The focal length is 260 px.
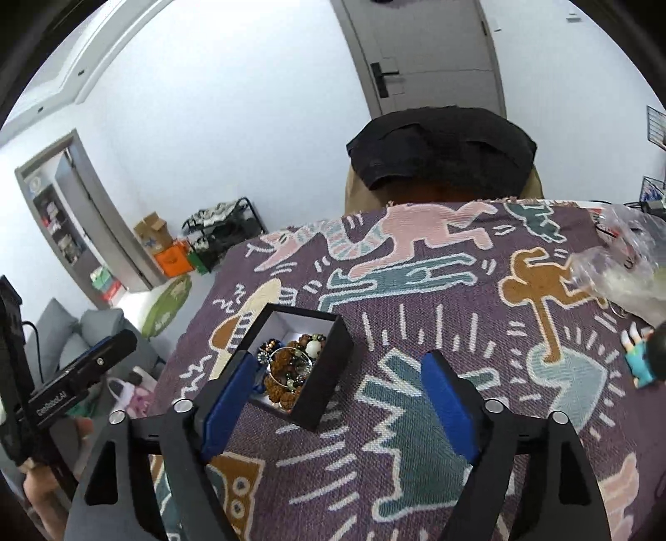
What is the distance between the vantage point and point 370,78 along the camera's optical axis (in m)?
1.120

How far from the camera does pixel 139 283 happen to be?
2.356m

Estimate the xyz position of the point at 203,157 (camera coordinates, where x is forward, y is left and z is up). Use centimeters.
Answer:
(156.8, 100.4, 96.9)

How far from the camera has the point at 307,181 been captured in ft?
5.494

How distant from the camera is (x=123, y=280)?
2.395 m

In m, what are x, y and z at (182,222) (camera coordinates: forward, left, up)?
(2.019, 1.439, 0.596)

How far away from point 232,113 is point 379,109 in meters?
0.969

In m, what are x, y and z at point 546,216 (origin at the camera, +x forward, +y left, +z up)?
(0.332, -0.376, 0.125)

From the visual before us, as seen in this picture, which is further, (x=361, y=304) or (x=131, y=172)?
(x=131, y=172)

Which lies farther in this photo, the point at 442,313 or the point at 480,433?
the point at 442,313

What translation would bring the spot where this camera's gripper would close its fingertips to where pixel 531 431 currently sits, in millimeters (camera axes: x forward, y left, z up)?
(-70, -67, -14)

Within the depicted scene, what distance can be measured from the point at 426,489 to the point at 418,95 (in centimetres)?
169.2

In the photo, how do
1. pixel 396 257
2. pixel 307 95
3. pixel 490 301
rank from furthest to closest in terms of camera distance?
pixel 307 95, pixel 396 257, pixel 490 301

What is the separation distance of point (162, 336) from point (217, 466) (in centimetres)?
192.9

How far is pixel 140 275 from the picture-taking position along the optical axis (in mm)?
2274

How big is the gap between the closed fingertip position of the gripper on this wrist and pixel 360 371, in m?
0.155

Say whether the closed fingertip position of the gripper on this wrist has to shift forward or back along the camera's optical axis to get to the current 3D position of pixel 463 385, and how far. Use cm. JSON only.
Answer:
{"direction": "back", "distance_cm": 4.3}

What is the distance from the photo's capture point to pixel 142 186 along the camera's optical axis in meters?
1.745

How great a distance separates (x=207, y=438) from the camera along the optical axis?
0.065 m

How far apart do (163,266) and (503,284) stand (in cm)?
283.6

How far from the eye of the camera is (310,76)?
1148mm

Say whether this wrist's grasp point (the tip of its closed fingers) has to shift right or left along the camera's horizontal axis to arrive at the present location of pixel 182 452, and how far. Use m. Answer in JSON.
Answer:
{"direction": "left", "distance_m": 0.047}

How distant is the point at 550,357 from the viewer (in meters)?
0.198

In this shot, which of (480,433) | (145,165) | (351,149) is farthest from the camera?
(145,165)

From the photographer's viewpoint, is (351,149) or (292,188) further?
(292,188)

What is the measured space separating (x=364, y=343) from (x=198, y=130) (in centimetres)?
193.8

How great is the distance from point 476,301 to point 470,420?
25.4 centimetres
